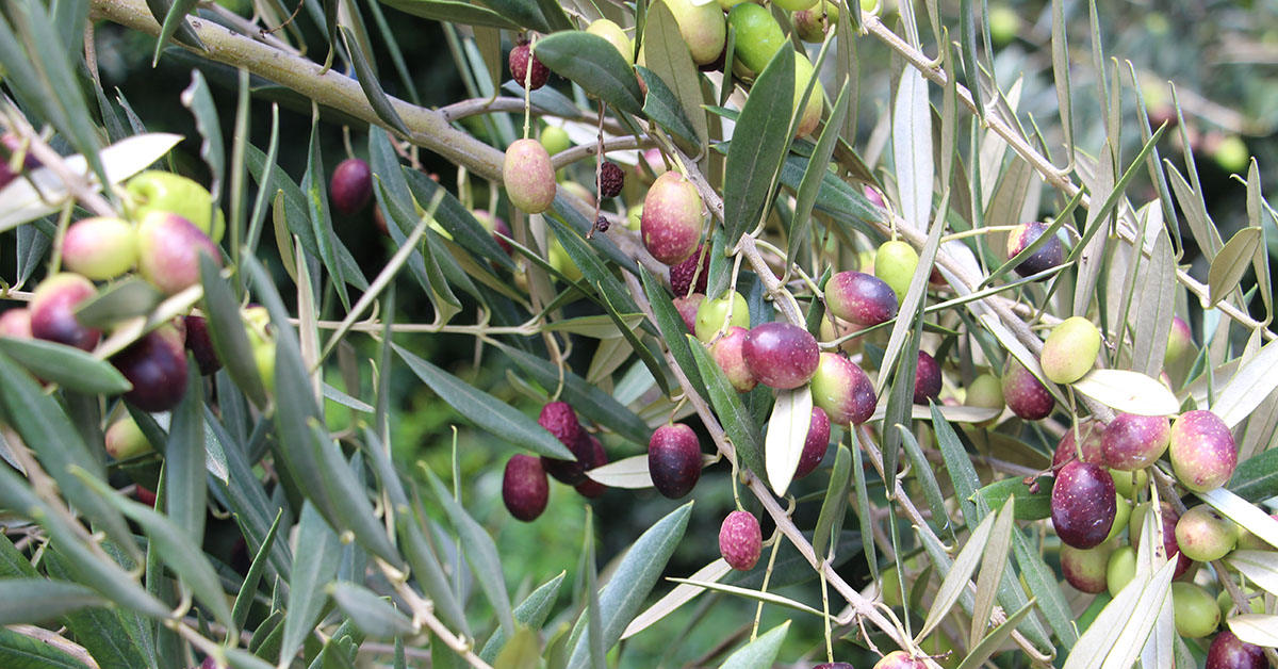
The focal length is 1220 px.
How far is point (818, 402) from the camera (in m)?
0.305
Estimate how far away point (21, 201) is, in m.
0.220
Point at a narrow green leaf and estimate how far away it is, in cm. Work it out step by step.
Pixel: (759, 146)
Edges: (731, 246), (785, 49)
Apparent span = sqrt((785 - 731)^2 + (246 - 49)^2) = 204 px
Physical span: about 4.8 cm
Distance = focal length * physical span / apparent span = 1220 * 4.8 / 204 = 28.7 cm
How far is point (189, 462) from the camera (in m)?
0.233
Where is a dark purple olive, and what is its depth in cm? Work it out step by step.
Pixel: (1082, 504)
Edges: (1082, 462), (1082, 549)
Apparent span = 549 - 462 = 87 px
Physical span: about 2.2 cm
Distance = focal length * physical span / apparent span = 1220 * 2.2 / 87 = 30.9 cm
